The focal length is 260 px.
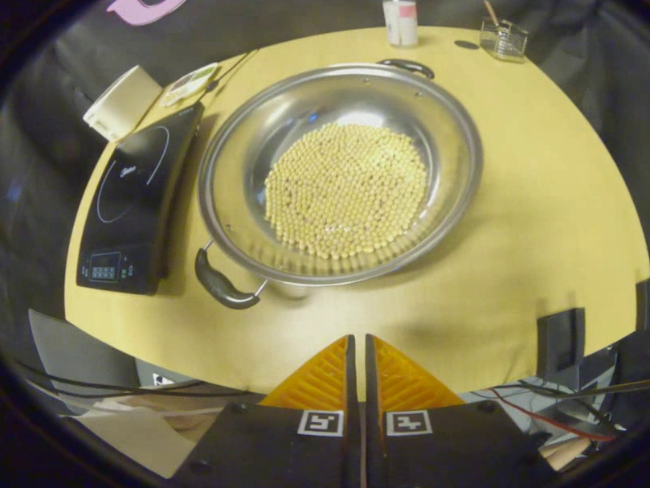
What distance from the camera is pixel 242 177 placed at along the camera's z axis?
11.53 inches

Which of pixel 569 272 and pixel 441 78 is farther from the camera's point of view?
pixel 441 78

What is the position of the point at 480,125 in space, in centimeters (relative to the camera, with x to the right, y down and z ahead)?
(20.2, -18.1, 26.2)

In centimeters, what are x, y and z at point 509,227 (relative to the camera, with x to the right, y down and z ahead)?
(19.5, -1.9, 22.2)

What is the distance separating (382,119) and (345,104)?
0.057 meters

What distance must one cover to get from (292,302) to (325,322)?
1.69 inches

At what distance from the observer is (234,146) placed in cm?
28.2

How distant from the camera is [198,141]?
38.3cm

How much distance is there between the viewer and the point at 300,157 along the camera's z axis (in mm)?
299

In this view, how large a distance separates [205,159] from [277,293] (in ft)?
0.614

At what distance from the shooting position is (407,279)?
23.9cm

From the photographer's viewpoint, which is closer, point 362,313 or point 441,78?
point 362,313

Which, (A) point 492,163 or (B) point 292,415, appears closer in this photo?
(B) point 292,415

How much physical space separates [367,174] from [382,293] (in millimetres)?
144

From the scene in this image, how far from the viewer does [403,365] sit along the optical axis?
10.4 cm

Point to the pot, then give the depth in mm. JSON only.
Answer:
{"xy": [341, 173], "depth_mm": 279}

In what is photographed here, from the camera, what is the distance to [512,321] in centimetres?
19.6

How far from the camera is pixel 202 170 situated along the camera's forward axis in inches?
9.89
